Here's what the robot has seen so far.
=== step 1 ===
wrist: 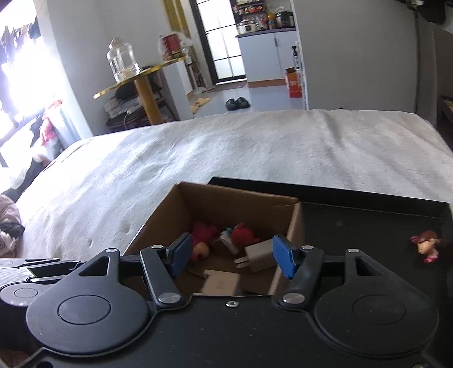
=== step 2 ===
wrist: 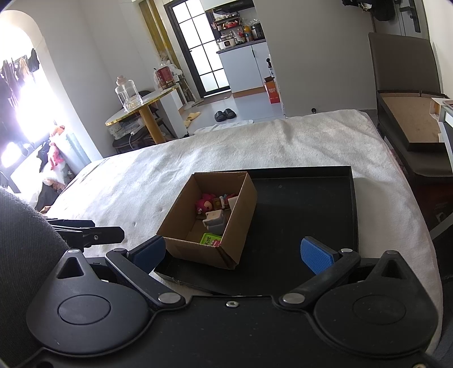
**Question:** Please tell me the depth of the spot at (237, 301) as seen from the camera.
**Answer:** 0.2 ft

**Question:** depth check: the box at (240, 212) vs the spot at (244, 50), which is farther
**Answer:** the spot at (244, 50)

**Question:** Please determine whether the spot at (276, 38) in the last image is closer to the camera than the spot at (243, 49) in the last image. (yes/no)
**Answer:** yes

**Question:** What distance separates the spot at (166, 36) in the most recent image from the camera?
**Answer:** 9.0 ft

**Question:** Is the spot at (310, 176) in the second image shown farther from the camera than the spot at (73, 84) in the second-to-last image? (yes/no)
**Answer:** no

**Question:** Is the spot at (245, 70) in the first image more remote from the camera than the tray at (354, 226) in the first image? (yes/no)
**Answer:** yes

